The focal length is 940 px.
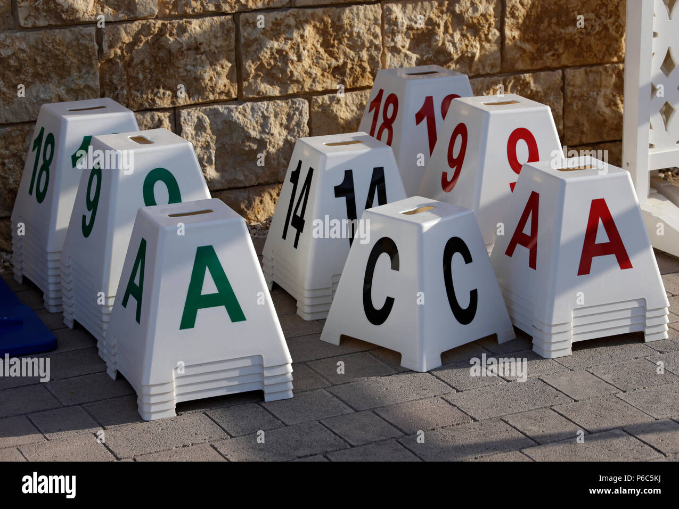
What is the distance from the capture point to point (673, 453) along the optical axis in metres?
3.11

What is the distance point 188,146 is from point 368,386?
1290 mm

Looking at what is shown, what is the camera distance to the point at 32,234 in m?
4.54

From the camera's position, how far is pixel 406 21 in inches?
217

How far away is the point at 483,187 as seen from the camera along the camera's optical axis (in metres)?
4.43

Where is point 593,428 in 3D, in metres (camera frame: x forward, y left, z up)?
(3.29, -0.88, -0.61)

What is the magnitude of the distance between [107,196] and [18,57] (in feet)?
4.14

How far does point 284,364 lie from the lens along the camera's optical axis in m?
3.50

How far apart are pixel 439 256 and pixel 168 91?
6.89 feet

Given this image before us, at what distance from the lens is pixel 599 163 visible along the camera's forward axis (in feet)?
13.2

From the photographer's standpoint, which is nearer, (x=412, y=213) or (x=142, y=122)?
(x=412, y=213)

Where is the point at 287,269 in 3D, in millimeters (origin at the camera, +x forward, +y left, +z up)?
(4450, 243, -71)

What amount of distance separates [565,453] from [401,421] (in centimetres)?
58

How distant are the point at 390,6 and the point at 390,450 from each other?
3.08 meters

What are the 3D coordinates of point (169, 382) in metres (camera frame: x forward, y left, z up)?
(3.36, 0.61, -0.45)

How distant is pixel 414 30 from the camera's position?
554 centimetres

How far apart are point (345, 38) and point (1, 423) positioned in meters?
2.99

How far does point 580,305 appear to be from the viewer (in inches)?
150

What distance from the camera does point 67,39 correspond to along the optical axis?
4.79m
